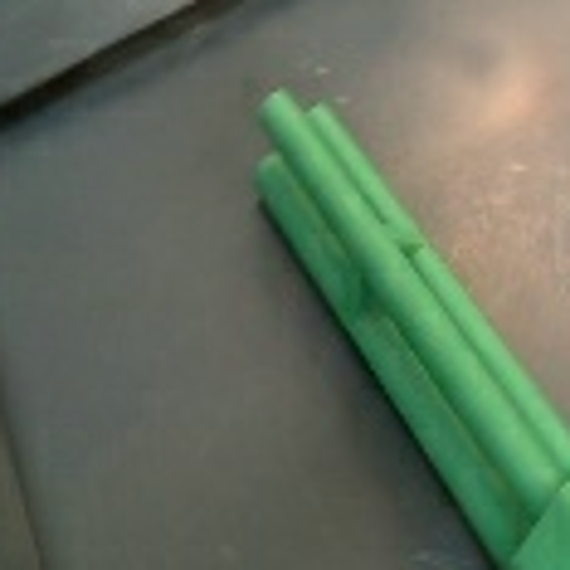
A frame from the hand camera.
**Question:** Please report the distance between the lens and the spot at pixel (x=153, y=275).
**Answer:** Around 253 mm

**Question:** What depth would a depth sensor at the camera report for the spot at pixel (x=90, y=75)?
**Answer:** Around 291 mm

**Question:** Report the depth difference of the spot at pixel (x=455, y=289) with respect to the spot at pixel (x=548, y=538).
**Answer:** Around 48 mm

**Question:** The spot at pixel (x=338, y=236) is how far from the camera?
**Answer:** Around 220 mm

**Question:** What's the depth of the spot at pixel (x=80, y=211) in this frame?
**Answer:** Around 266 mm

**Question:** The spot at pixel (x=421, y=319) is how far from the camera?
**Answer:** Around 201 mm

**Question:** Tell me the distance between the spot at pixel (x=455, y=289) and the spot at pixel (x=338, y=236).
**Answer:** Around 36 mm

